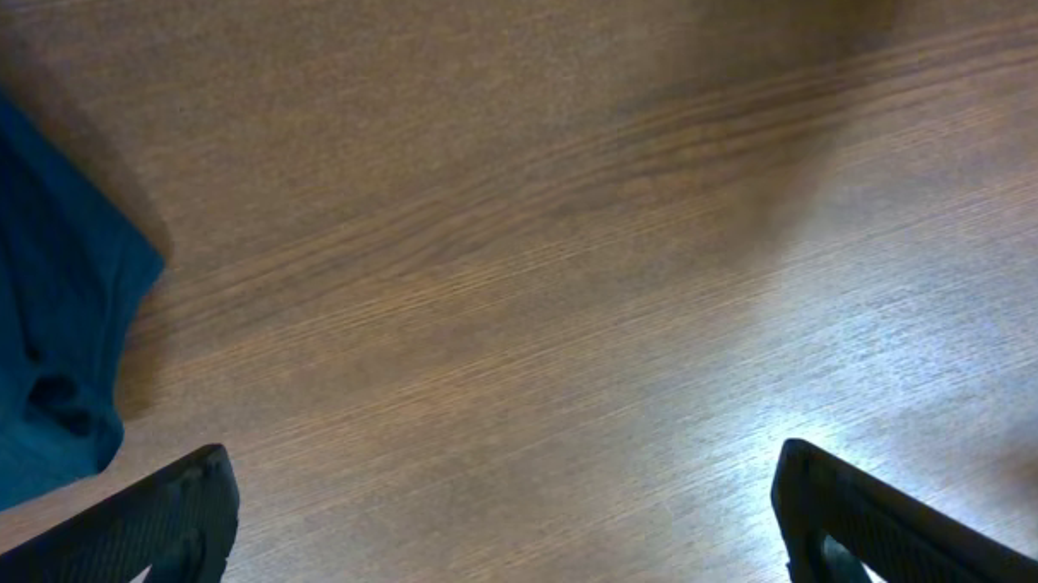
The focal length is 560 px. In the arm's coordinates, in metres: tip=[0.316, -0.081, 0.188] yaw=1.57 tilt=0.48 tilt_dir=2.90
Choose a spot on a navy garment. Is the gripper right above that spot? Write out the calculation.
Navy garment: pixel (60, 267)
Going straight down, the gripper lands at: (460, 341)
Error right in the image ≈ -0.179 m
Error up in the image ≈ 0.036 m
Image right, in the arm's axes = (cos(yaw), sin(yaw)) = (cos(1.57), sin(1.57)) = (0.001, 1.000)
Image up, in the arm's axes = (-sin(yaw), cos(yaw)) = (-1.000, 0.001)
Move = error right × image right + error up × image up = -0.179 × (0.001, 1.000) + 0.036 × (-1.000, 0.001) = (-0.036, -0.179) m
Goal = tip + move = (0.316, -0.081) + (-0.036, -0.179) = (0.280, -0.260) m
Distance to move = √((-0.036)² + (-0.179)²) = 0.183 m
Lined up (within 0.02 m)? 0.183 ≥ 0.02, so no
